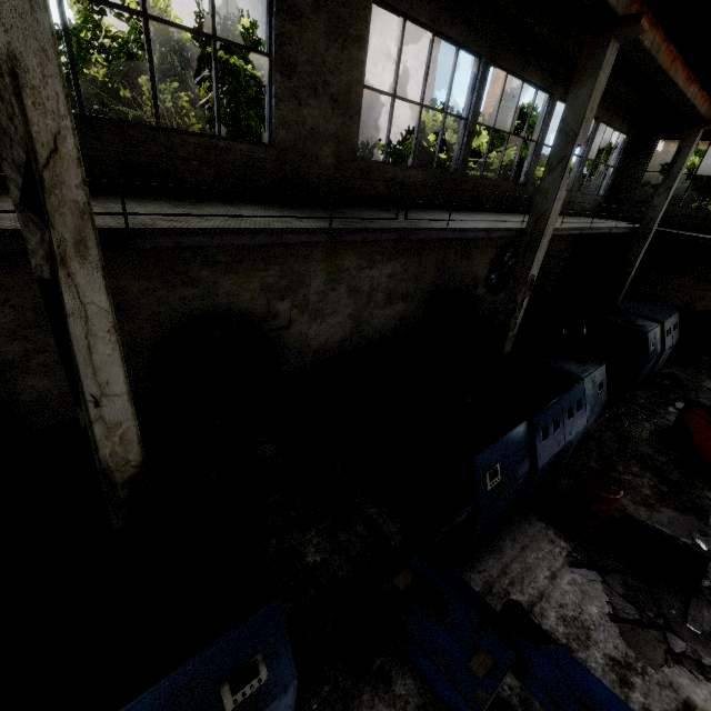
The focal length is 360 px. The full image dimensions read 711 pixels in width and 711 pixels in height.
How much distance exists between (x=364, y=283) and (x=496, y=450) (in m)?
5.78

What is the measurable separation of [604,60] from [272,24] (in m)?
6.16

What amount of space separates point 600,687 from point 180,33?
72.4ft

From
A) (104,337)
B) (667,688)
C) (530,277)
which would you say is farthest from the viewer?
(530,277)

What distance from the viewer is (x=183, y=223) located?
3.99m

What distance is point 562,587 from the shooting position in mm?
5004

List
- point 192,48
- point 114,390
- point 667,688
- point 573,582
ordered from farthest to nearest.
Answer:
1. point 192,48
2. point 573,582
3. point 667,688
4. point 114,390

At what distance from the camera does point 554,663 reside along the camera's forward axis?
280 cm

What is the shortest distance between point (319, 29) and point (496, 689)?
8.88 metres

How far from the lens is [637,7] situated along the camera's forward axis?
6.68 metres

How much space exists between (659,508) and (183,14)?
266 feet

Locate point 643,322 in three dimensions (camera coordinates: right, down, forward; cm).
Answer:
(866, -98, 1068)

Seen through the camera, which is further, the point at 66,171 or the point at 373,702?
the point at 373,702

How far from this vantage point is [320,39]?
6.18 metres

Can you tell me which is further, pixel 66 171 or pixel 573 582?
pixel 573 582

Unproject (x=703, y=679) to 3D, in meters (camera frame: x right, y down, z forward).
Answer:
(4.13, 3.84, 4.21)

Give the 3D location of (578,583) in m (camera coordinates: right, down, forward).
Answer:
(3.18, 3.26, 5.07)

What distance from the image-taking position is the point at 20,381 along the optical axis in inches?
217

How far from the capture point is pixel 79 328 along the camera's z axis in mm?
3141

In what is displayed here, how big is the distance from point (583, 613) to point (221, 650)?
472cm

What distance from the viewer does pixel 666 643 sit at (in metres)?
4.51

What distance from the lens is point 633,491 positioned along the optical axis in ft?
22.4

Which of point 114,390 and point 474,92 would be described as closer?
point 114,390
